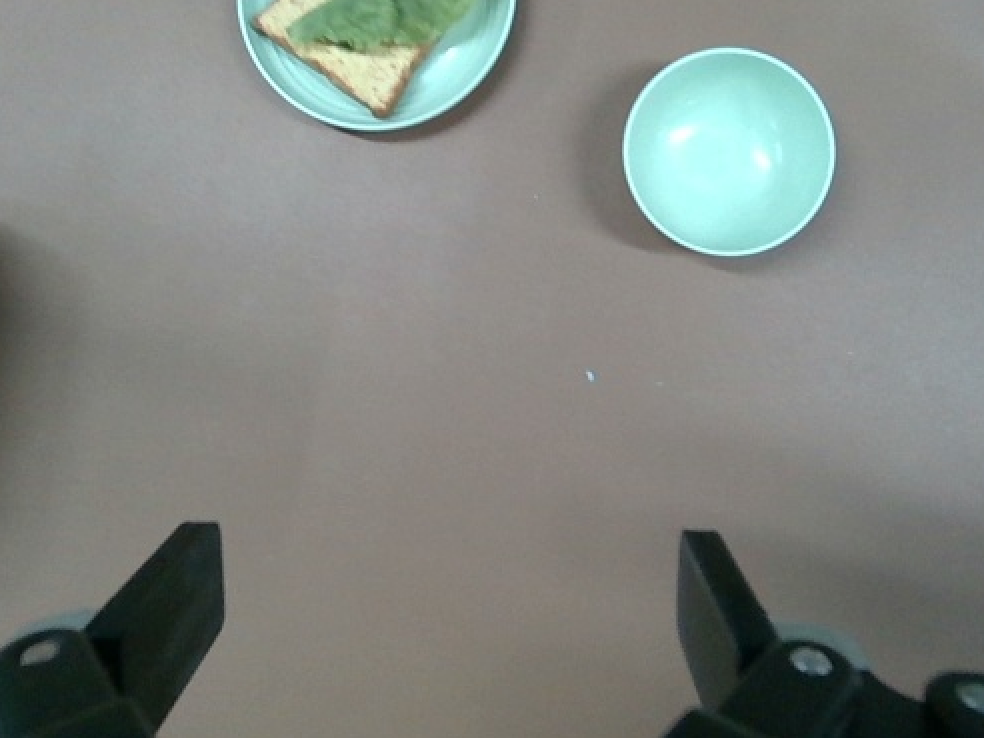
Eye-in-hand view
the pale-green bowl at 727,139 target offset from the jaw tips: 16.8cm to the right, 12.6cm up, 39.0cm forward
